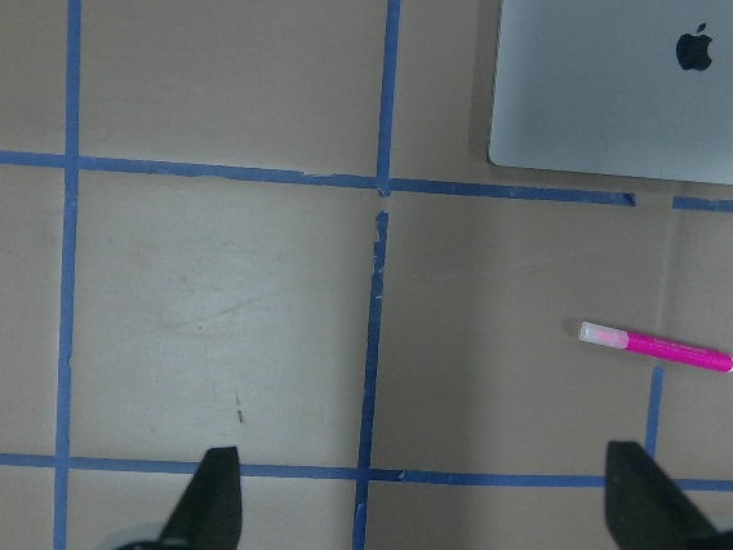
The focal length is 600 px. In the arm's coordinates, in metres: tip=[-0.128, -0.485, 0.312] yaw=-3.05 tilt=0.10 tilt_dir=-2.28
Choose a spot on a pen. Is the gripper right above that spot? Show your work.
Pen: pixel (656, 347)
Spot straight below the gripper: (363, 296)
Error right in the image ≈ 0.238 m
Error up in the image ≈ -0.049 m
Image right, in the arm's axes = (cos(yaw), sin(yaw)) = (cos(-3.05), sin(-3.05)) = (-0.996, -0.091)
Image up, in the arm's axes = (-sin(yaw), cos(yaw)) = (0.091, -0.996)
Move = error right × image right + error up × image up = 0.238 × (-0.996, -0.091) + (-0.049) × (0.091, -0.996) = (-0.242, 0.027) m
New position = tip + move = (-0.128, -0.485) + (-0.242, 0.027) = (-0.370, -0.458) m
Distance to move = √((-0.242)² + 0.027²) = 0.244 m
Lined up (within 0.02 m)? 0.244 ≥ 0.02, so no
